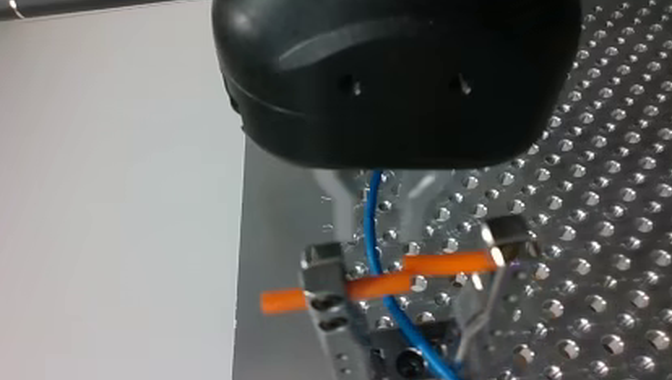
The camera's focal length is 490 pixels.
Estimate how far from the lens the surface at (148, 12) is. (in mm) A rough figure will do.
474 mm
Distance of the surface at (237, 304) relative to the surface at (43, 36) (mm)? A rough figure will do.
375 mm
Tell me the distance from the camera to the surface at (382, 208). (in mm) A rough figure will do.
278 mm
Which is nearer to the camera, would you say: the surface at (127, 314) or the surface at (43, 36)?
the surface at (127, 314)
The surface at (146, 177) — depth (mm)? A rough figure will do.
335 mm
How far back from the surface at (237, 304) is the surface at (301, 184) along the optical axis (mm)? A rough figure will do.
44 mm
